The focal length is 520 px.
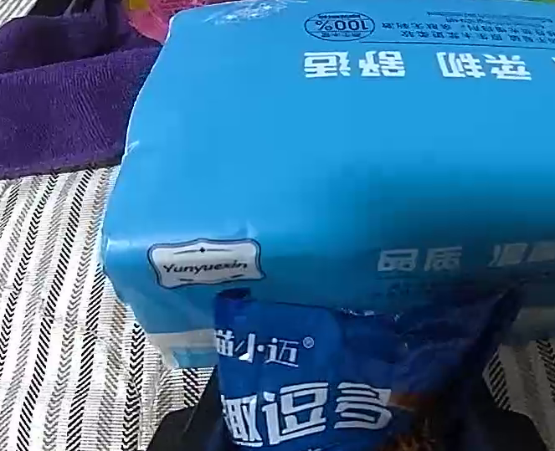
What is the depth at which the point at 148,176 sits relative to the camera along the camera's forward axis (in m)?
0.094

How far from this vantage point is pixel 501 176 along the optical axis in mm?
85

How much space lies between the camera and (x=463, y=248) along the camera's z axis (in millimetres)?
84

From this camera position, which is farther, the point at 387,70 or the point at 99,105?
the point at 99,105

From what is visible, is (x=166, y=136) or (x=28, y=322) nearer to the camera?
(x=166, y=136)

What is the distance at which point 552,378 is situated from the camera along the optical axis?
4.50 inches

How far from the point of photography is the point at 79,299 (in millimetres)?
146

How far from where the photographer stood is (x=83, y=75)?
0.512 feet

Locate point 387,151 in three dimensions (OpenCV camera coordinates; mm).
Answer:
(19, -13, 90)

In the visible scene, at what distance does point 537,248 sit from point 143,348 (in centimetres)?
10.2

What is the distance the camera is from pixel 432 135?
0.091m

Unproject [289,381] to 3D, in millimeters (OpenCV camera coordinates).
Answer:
(2, 27, 87)

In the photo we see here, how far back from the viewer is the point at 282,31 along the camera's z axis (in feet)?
0.374

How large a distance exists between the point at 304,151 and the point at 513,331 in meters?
0.069

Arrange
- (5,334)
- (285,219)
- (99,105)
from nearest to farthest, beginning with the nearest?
1. (285,219)
2. (5,334)
3. (99,105)

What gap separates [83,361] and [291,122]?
3.55 inches

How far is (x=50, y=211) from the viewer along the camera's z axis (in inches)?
6.68

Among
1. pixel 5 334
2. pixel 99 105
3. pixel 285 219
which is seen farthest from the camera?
pixel 99 105

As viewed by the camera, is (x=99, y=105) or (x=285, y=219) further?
(x=99, y=105)

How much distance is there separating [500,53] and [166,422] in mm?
105

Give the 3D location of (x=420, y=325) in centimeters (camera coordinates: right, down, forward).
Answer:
(2.5, 1.8, 8.8)
